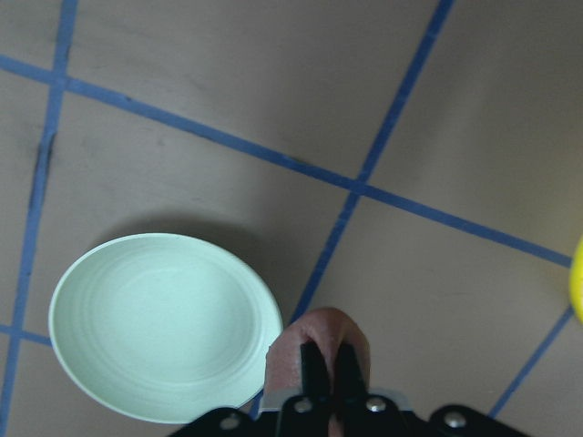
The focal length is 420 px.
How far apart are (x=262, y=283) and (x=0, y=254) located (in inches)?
8.92

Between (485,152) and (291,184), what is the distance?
15.4cm

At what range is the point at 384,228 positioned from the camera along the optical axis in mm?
354

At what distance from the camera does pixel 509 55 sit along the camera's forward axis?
30.0cm

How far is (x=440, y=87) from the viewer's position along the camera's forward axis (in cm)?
30.9

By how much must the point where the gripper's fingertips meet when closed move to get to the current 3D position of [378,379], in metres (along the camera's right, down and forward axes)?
(0.070, 0.102, 0.257)

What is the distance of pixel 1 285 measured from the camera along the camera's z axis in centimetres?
37.2

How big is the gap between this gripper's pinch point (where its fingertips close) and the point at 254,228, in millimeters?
203

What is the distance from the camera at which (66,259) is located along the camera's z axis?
0.363m

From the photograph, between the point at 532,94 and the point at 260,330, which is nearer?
the point at 532,94

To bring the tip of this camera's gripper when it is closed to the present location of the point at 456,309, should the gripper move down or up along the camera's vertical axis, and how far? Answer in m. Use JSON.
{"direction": "down", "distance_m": 0.025}

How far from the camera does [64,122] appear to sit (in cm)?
31.6

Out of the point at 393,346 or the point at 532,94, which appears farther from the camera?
the point at 393,346

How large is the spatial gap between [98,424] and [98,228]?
0.229 meters

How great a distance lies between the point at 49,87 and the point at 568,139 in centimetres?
39.3

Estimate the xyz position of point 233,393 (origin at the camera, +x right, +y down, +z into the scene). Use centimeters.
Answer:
(-5.9, 16.7, 40.0)

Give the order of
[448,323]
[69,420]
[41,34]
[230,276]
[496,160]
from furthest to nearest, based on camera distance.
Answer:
[69,420]
[448,323]
[230,276]
[496,160]
[41,34]

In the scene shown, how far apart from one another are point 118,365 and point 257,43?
1.019ft

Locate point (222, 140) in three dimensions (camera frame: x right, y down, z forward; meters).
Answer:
(-0.056, -0.059, 0.323)

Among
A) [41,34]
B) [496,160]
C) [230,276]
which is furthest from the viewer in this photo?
[230,276]

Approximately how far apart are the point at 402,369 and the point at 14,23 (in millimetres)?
431

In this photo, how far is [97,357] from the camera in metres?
0.381

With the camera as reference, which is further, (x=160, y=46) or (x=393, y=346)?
(x=393, y=346)

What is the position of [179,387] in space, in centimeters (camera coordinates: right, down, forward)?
(-11.2, 16.5, 41.0)

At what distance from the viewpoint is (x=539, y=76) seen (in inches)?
12.05

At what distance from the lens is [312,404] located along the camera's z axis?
116 mm

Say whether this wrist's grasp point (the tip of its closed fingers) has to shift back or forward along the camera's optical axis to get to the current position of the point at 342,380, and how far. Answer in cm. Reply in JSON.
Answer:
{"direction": "back", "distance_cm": 2.8}
